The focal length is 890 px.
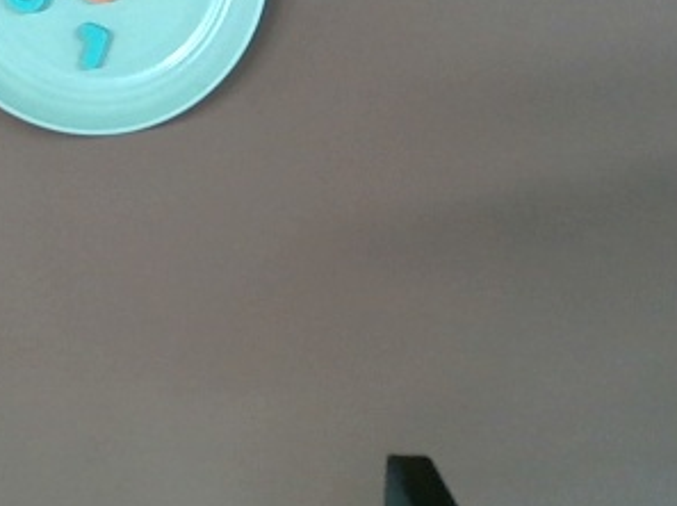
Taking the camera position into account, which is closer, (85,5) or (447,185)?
(85,5)

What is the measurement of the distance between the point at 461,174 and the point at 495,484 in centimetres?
22.7

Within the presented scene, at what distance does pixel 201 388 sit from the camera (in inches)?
23.36

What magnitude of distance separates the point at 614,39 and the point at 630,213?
0.112 m

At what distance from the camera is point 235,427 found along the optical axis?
0.608m

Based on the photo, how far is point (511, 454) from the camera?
646 millimetres

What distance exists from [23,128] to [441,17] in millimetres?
260

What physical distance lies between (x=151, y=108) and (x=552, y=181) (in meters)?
0.254

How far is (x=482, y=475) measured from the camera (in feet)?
2.127

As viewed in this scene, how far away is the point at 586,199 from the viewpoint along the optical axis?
58.5 centimetres

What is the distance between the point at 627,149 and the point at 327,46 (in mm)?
199

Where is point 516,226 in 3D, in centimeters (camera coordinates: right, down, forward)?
(11.0, -1.8, 58.4)

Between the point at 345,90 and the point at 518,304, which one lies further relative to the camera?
the point at 518,304

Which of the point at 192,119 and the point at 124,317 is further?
the point at 124,317

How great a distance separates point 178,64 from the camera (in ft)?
1.656

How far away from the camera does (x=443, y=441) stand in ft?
2.081

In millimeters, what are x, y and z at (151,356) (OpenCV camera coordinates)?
(-123, 68, 580)

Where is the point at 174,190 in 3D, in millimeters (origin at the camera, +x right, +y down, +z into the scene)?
(-102, -39, 541)

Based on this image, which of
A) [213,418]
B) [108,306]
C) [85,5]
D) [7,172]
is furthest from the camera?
[213,418]

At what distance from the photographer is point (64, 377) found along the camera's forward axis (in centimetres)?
57.6

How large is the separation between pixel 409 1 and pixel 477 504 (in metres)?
0.353

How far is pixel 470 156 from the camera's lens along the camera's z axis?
0.562 metres

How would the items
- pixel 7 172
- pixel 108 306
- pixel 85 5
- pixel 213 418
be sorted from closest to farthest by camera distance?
1. pixel 85 5
2. pixel 7 172
3. pixel 108 306
4. pixel 213 418
